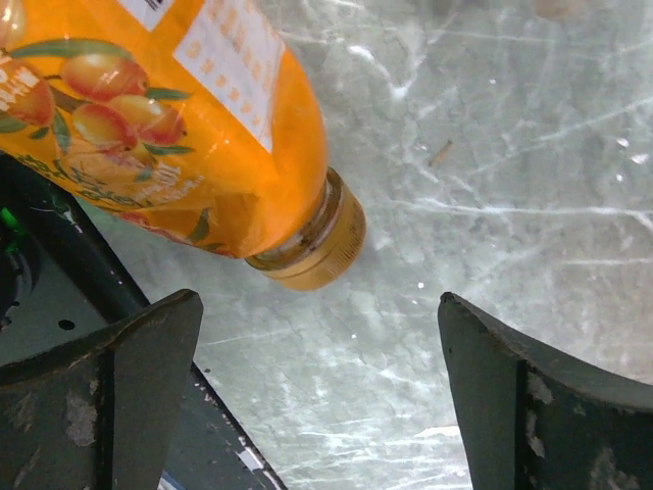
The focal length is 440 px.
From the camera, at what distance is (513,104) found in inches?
5.94

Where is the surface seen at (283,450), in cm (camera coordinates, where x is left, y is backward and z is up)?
(2.9, -29.4, -13.8)

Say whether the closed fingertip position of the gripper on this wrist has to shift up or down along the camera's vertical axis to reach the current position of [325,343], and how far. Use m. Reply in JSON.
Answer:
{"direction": "down", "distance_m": 0.032}

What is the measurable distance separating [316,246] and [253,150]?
0.043 m

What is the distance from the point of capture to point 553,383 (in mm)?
72

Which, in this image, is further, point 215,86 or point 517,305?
point 517,305

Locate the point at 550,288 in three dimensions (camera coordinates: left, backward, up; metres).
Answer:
(-0.112, -0.216, -0.022)

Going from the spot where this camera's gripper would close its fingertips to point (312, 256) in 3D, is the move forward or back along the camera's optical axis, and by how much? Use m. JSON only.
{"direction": "back", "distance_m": 0.019}

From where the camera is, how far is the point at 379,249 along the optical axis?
0.614ft

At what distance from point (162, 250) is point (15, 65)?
0.372 feet

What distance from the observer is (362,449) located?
1.004 feet

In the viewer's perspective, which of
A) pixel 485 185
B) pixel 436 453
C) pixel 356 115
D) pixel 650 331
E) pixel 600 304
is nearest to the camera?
pixel 356 115

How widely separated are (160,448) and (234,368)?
0.110 m

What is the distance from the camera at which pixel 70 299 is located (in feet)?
0.572

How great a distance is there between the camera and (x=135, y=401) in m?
0.103

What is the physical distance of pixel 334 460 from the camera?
31.2cm

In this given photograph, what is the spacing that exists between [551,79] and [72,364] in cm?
15.9

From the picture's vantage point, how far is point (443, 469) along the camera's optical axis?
34.6 cm

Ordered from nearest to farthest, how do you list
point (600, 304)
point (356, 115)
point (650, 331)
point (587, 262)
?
point (356, 115), point (587, 262), point (600, 304), point (650, 331)

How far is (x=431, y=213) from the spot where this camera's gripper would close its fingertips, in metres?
0.062

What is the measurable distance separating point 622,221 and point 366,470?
0.248 meters

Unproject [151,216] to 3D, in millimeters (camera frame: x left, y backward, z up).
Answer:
(40, -101, 6)

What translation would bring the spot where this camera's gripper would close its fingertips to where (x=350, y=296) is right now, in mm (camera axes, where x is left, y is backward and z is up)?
(-14, -54, -5)

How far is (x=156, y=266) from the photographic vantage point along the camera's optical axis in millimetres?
180

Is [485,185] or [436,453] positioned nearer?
[485,185]

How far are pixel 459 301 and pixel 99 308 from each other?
0.465 feet
